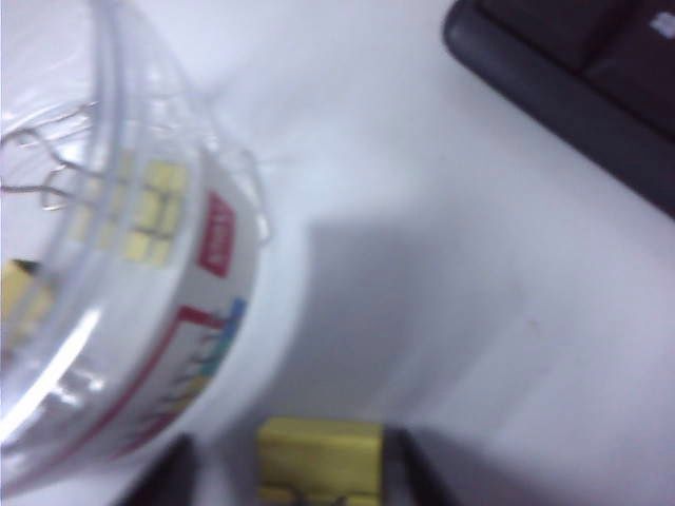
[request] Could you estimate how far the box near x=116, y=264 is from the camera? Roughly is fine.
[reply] Around 0.06m
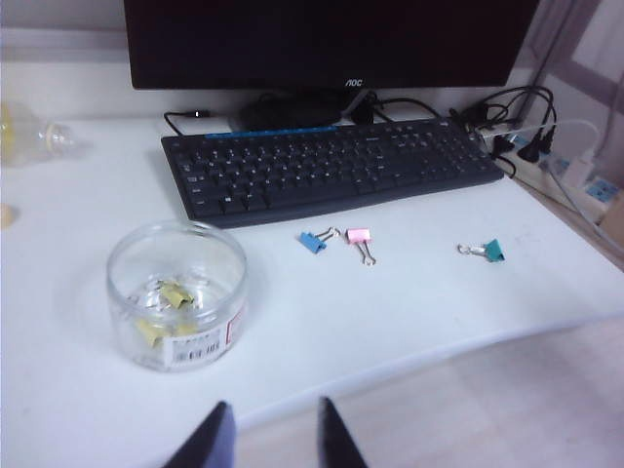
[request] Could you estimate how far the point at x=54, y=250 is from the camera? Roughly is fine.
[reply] Around 0.40m
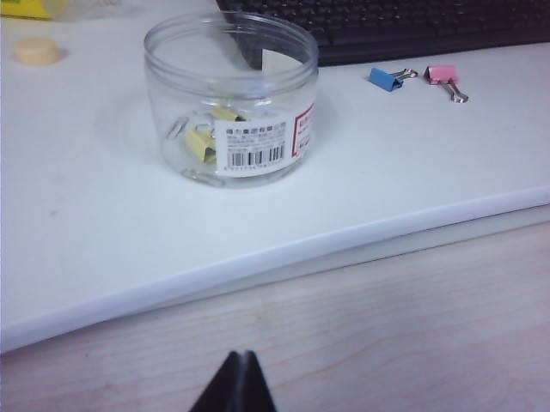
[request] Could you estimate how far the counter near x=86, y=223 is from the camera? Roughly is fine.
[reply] Around 0.21m
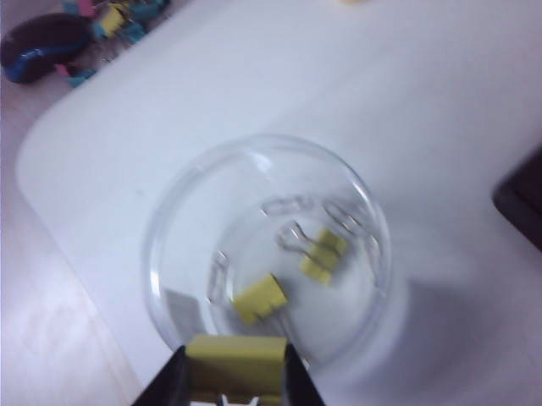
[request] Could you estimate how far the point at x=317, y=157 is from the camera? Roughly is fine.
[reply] Around 0.23m
